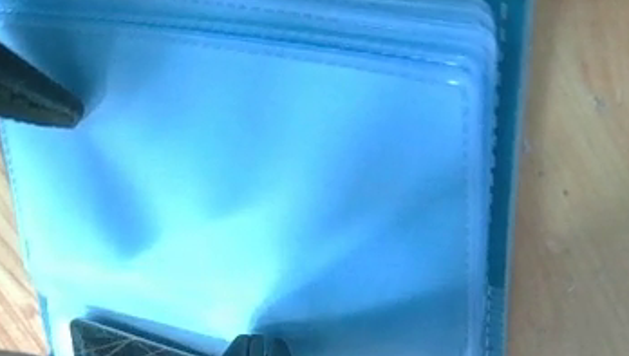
In camera coordinates, pixel 447,100 has a depth of 114 millimetres.
From pixel 595,335 to pixel 40,295 it is 116 millimetres.
Given pixel 44,96 and pixel 40,295, the farther one from the lens is pixel 40,295.
The actual distance between pixel 188,346 and pixel 584,84 is close to 91 millimetres.
The distance between the camera and pixel 584,84 comes out to 110 millimetres.
Pixel 188,346 has a depth from the camera of 156 millimetres.
From the lens, pixel 217,248 is about 143 millimetres away.
As the crow flies, pixel 44,96 to pixel 447,100 is 66 millimetres.
